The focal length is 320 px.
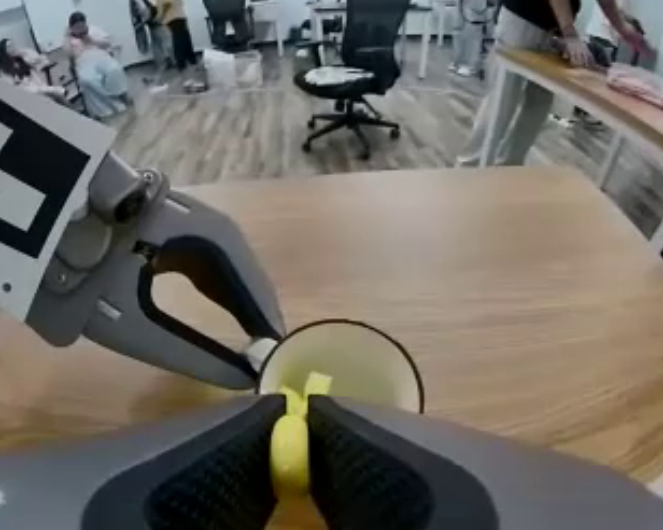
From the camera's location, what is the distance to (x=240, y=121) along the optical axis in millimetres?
2463

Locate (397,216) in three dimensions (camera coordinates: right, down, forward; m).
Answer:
(0.079, -0.057, 0.384)

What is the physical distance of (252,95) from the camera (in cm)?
288.6

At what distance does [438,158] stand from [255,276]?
211.5 cm

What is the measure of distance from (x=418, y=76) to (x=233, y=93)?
2073 mm

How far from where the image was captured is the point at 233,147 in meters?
2.16

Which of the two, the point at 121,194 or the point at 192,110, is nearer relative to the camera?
the point at 121,194

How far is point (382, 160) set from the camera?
6.592ft

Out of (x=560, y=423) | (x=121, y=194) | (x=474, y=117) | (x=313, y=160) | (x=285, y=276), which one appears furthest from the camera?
(x=474, y=117)

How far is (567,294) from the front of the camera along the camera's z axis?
30.0cm

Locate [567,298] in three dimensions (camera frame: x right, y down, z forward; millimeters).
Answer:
(239, 37, 297)

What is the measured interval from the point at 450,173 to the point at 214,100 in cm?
312.7

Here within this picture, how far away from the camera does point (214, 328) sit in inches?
11.36

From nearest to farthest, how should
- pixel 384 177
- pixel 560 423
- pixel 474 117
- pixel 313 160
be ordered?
pixel 560 423
pixel 384 177
pixel 313 160
pixel 474 117

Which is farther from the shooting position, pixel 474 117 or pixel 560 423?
pixel 474 117

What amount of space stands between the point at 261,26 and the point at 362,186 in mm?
5051

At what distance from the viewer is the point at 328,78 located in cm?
178.2

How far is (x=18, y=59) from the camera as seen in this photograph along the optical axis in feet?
6.15

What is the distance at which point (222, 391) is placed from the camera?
24.7 centimetres

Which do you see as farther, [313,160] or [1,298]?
[313,160]

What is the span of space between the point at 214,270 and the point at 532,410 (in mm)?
257

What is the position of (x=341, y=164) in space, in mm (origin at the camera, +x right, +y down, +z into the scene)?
(67, -624, 1968)

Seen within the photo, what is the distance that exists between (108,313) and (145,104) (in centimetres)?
378.8
